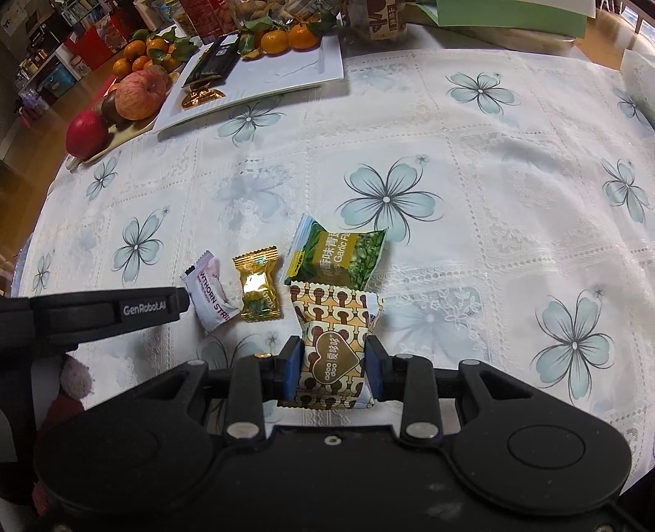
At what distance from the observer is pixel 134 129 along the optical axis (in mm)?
355

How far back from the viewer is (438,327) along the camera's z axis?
19.1 centimetres

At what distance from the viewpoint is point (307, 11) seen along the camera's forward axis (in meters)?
0.30

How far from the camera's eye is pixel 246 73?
1.099 ft

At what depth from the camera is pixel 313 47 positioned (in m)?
0.33

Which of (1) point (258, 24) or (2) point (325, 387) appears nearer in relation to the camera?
(2) point (325, 387)

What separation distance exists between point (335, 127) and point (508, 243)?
7.29 inches

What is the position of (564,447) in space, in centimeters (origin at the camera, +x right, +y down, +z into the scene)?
(4.7, 3.6, 4.1)

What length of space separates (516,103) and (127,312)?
0.36 meters

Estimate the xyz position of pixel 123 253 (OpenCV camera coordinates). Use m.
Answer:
(-0.227, -0.017, 0.271)

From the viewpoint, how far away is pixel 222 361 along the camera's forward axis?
0.21 meters

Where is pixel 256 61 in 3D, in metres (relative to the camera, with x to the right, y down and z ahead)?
(-0.108, -0.286, 0.343)

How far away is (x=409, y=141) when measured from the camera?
0.811ft

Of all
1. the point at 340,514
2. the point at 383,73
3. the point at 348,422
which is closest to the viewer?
the point at 340,514

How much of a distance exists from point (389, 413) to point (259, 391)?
5.05 inches

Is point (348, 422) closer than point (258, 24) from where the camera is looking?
Yes

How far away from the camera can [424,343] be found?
0.19 m

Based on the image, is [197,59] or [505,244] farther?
[197,59]

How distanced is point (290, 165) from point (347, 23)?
0.751 ft

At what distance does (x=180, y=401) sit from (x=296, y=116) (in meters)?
0.29

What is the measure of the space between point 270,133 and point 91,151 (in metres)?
0.34

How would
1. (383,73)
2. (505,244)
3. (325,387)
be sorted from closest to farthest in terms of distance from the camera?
1. (325,387)
2. (505,244)
3. (383,73)

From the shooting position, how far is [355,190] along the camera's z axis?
0.787ft
